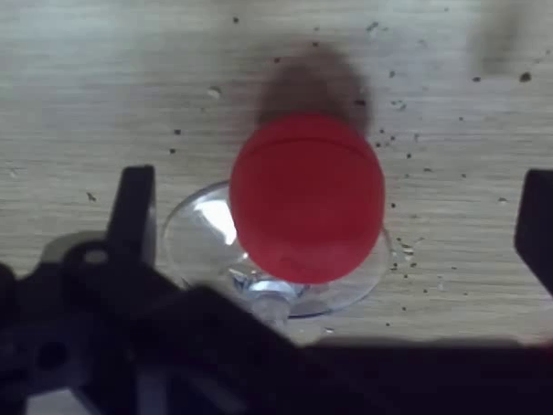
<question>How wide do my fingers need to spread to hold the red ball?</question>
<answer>Roughly 39 millimeters.</answer>
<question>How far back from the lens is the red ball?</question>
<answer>Roughly 163 millimeters.</answer>
